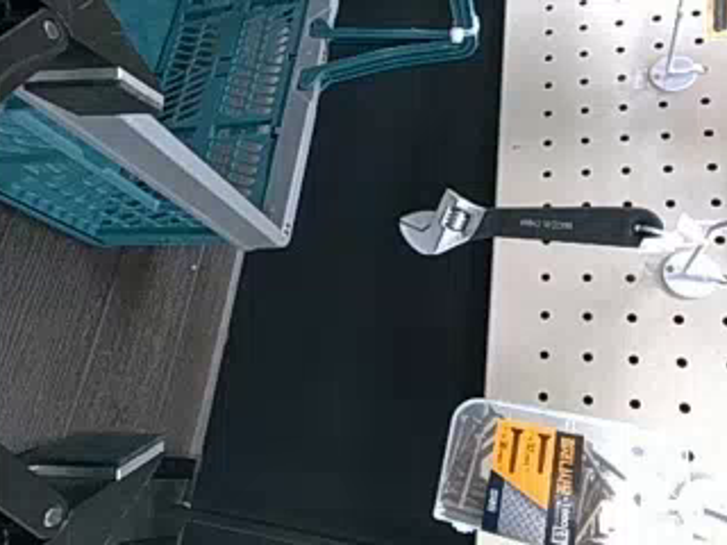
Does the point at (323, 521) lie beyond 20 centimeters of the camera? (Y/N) Y
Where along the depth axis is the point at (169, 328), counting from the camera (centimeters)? I'd estimate 49.4 centimeters.
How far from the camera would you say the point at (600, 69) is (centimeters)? 40.1 centimeters, roughly.
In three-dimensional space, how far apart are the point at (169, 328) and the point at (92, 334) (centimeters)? Just about 7.8 centimeters.
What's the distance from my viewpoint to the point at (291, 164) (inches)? Around 12.5 inches.
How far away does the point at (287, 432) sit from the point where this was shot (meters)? Depth: 0.442 meters.
